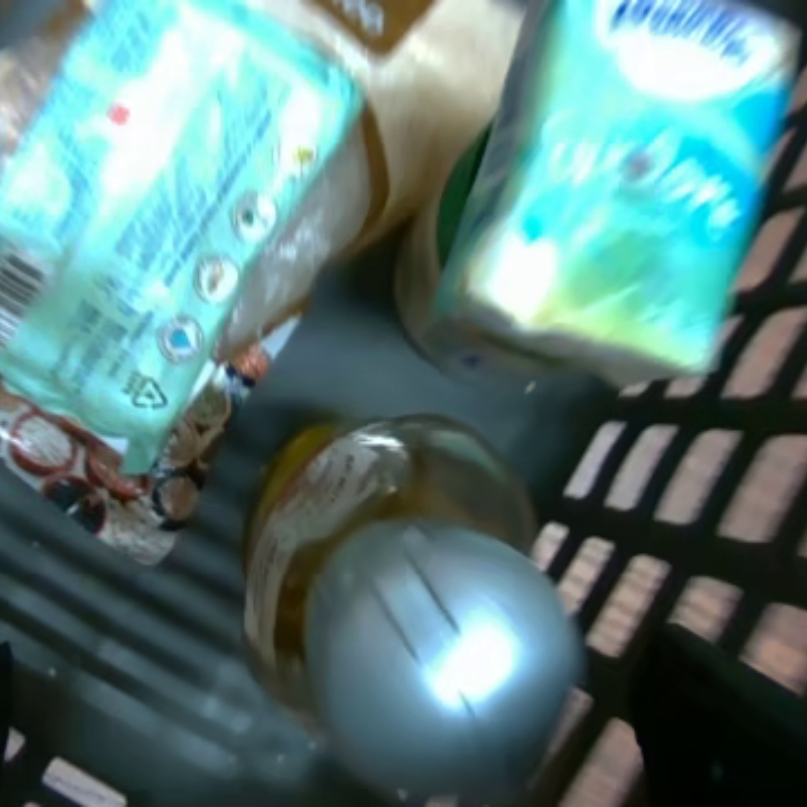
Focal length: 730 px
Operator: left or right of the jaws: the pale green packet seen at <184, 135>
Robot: Left.
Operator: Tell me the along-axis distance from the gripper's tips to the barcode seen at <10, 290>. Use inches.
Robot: 4.6 in.
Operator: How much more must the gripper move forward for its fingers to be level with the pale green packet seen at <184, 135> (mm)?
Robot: 127 mm.
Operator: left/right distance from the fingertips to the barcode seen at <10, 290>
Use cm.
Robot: Left by 7.6 cm.
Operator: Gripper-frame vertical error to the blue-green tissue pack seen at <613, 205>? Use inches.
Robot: Up by 1.8 in.
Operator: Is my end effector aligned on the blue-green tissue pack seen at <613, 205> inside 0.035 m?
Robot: No.
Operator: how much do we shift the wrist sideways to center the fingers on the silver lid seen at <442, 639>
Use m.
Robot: Right by 0.017 m.
